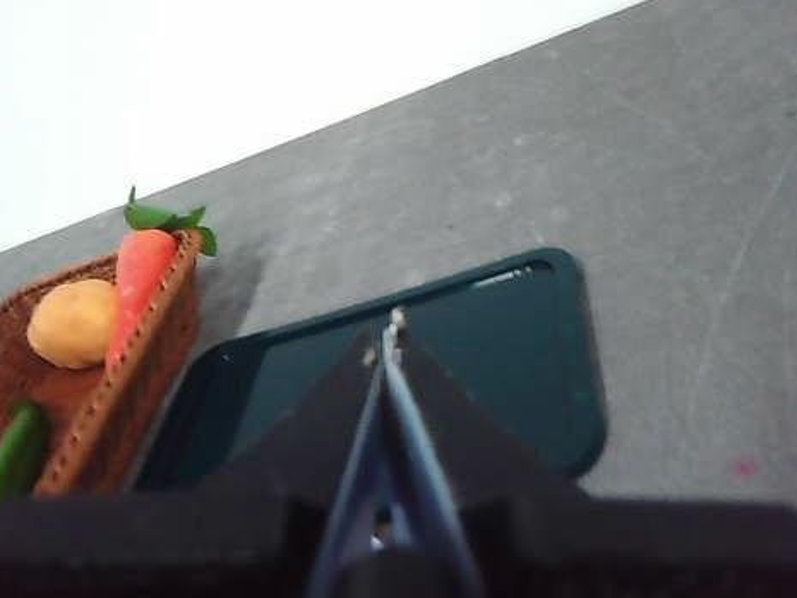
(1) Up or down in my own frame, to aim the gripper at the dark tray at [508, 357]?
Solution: down
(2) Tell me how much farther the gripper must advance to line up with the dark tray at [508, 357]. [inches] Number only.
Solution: 9.4
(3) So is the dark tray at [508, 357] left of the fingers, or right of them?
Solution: right
